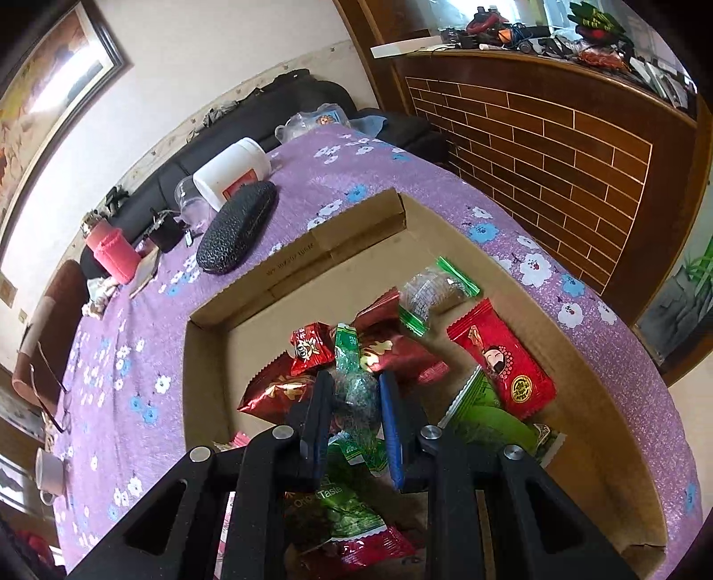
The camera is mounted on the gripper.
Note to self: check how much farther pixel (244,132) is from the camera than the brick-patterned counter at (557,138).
~0.653 metres
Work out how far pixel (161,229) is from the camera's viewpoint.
~0.395 metres
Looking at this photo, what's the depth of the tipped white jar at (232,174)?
~0.344 metres
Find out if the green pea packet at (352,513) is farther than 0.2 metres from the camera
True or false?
false
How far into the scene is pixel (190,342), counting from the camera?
~0.195 metres
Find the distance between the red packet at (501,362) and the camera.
~0.119 metres
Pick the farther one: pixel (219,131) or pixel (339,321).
pixel (219,131)
